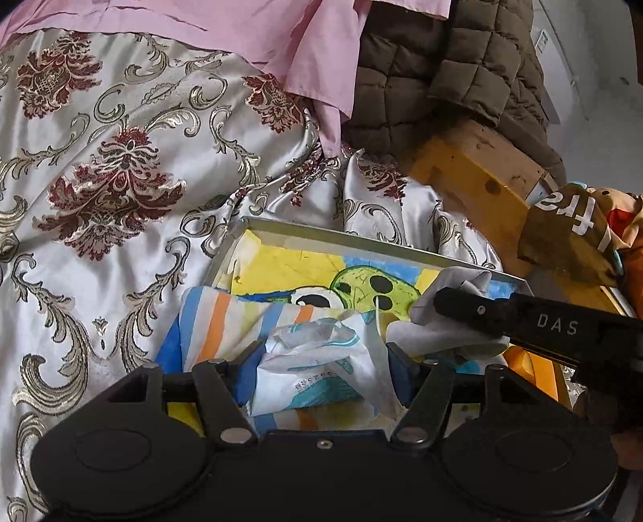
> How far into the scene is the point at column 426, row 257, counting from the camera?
0.322 meters or so.
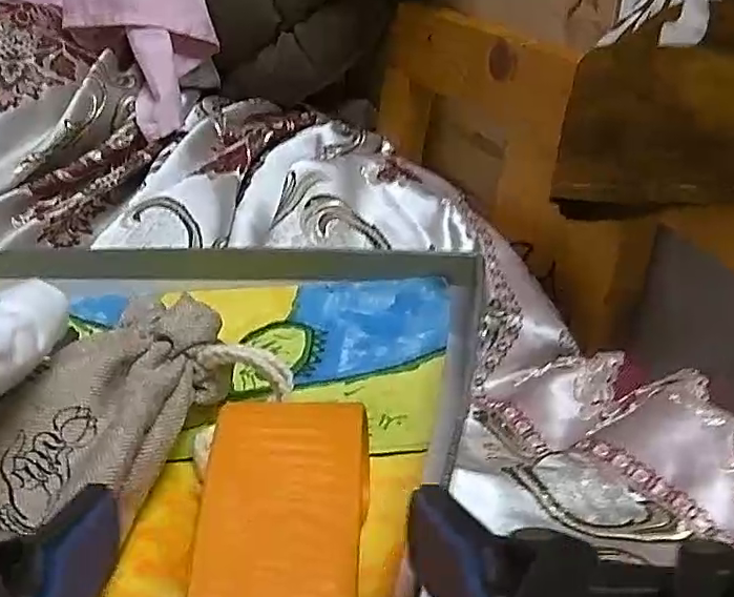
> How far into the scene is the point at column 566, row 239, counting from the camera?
0.389 meters or so.
